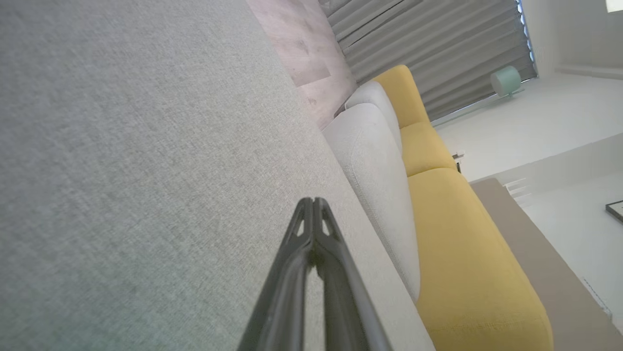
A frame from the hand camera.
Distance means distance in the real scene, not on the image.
A straight line from pixel (76, 325) to pixel (478, 216) would be 1.31 metres long.
Pixel (478, 216) has a depth from the camera of 1.07 metres.
Pixel (270, 150) appears at a camera distance of 0.22 metres.
From pixel (455, 52) to pixel (561, 105) it is 1.41 metres.
The camera sees pixel (76, 325) at a depth of 0.08 metres.
Measured in 3D, the distance from pixel (484, 87) to pixel (270, 150) is 3.85 metres.
In this photo, of pixel (561, 105) and pixel (455, 52), the one closer to the camera is pixel (561, 105).
